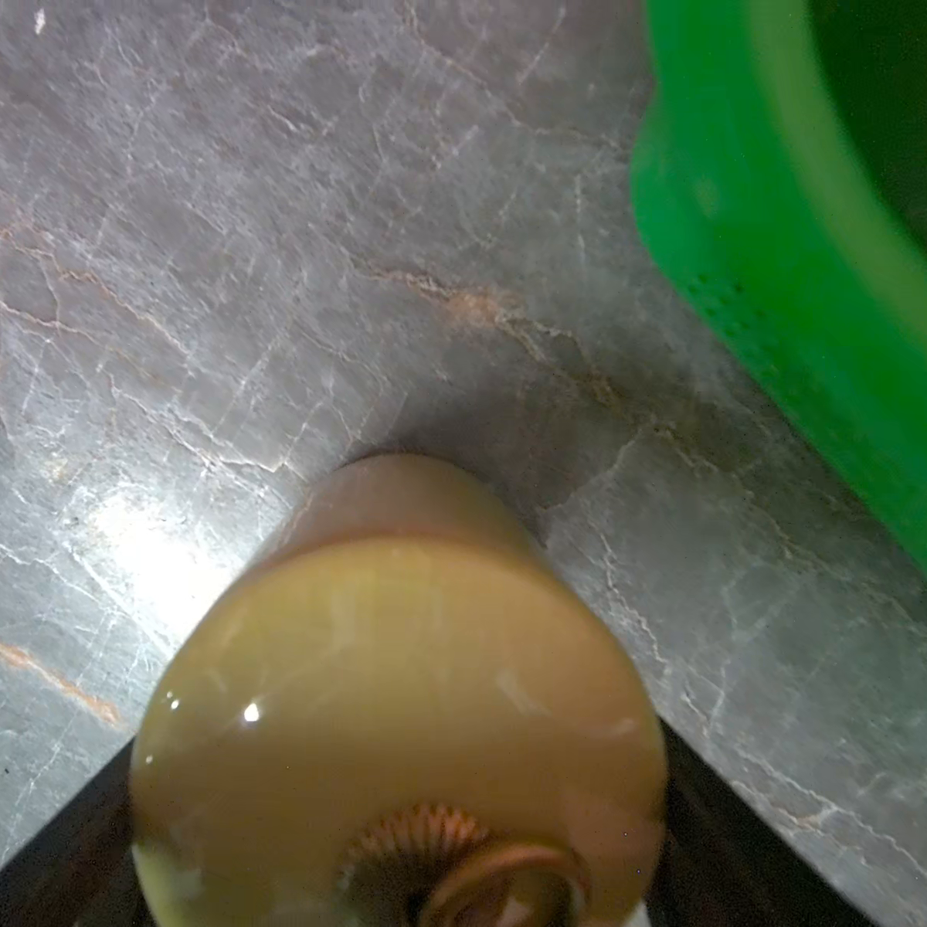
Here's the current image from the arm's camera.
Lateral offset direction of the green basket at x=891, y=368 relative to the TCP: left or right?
right
